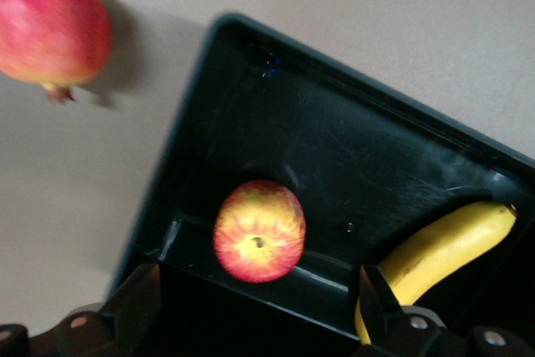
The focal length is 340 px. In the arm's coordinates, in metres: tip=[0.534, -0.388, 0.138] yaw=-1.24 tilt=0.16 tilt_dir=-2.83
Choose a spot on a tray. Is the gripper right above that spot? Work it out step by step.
Tray: pixel (349, 151)
Going straight down, the gripper lands at: (266, 214)
Error right in the picture: about 0.069 m
Error up in the picture: about 0.030 m
Picture right, in the arm's axes = (cos(yaw), sin(yaw)) = (cos(-1.24), sin(-1.24)) = (0.325, -0.946)
Picture up, in the arm's axes = (-sin(yaw), cos(yaw)) = (0.946, 0.325)
Move = error right * picture right + error up * picture up = 0.069 * (0.325, -0.946) + 0.030 * (0.946, 0.325) = (0.051, -0.056) m
Target = tip + move = (0.534, -0.388) + (0.051, -0.056) = (0.585, -0.444) m
Length of the move = sqrt(0.051^2 + (-0.056)^2) = 0.076 m
Lined up (within 0.02 m)? 0.076 >= 0.02, so no
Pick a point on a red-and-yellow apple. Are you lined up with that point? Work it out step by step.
Red-and-yellow apple: pixel (260, 230)
Going straight down, the gripper lands at: (266, 214)
Error right in the picture: about -0.005 m
Error up in the picture: about -0.011 m
Picture right, in the arm's axes = (cos(yaw), sin(yaw)) = (cos(-1.24), sin(-1.24)) = (0.325, -0.946)
Picture up, in the arm's axes = (-sin(yaw), cos(yaw)) = (0.946, 0.325)
Move = error right * picture right + error up * picture up = -0.005 * (0.325, -0.946) + (-0.011) * (0.946, 0.325) = (-0.012, 0.001) m
Target = tip + move = (0.534, -0.388) + (-0.012, 0.001) = (0.522, -0.387) m
Length of the move = sqrt((-0.012)^2 + 0.001^2) = 0.012 m
Lined up (within 0.02 m)? 0.012 < 0.02, so yes
